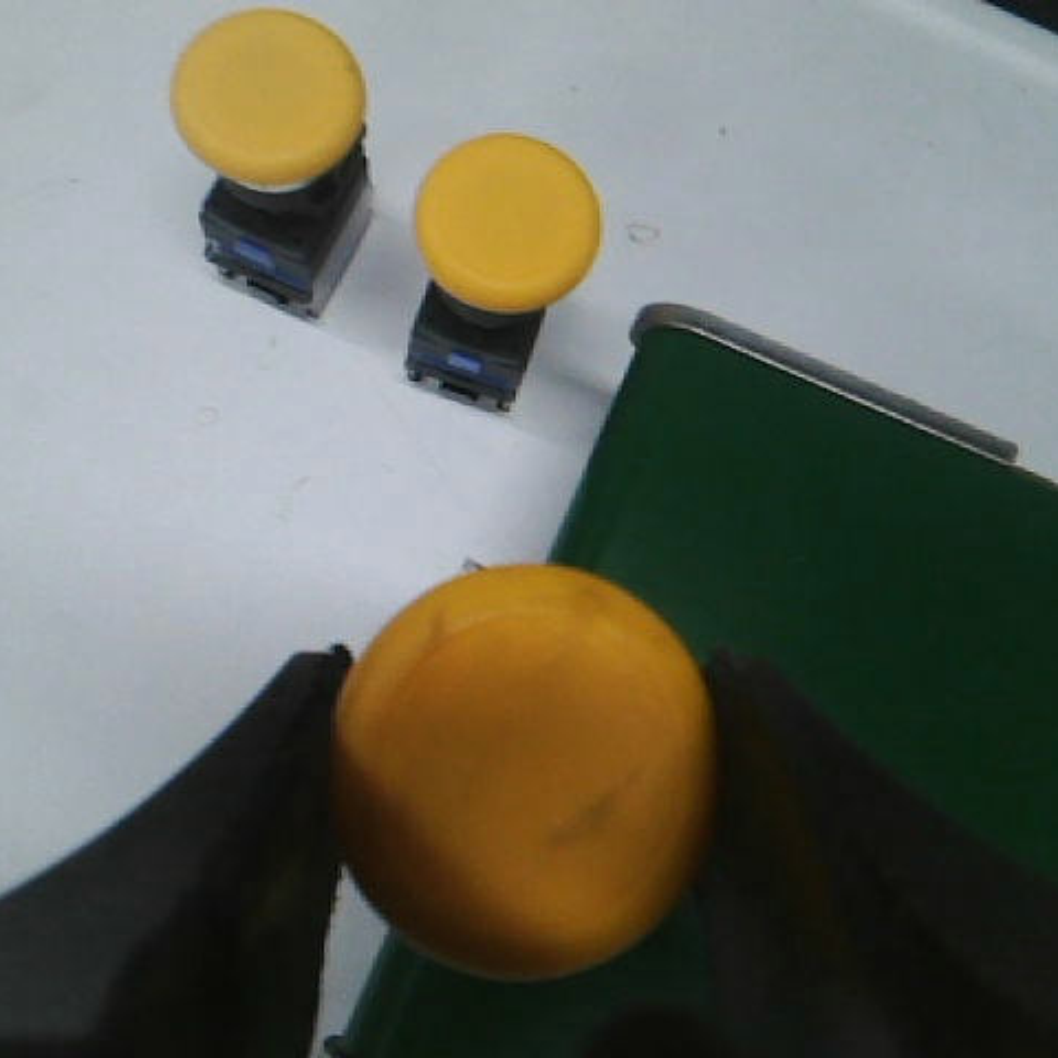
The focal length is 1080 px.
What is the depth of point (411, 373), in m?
0.280
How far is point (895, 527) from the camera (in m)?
0.220
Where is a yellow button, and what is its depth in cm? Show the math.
Pixel: (270, 87)
Opposite edges: (173, 98), (364, 98)
Apparent size = 364 - 173 = 191 px
Physical size: about 3.8 cm
Depth = focal length * physical size / apparent size = 1080 * 3.8 / 191 = 21.5 cm
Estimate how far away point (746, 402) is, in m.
0.221
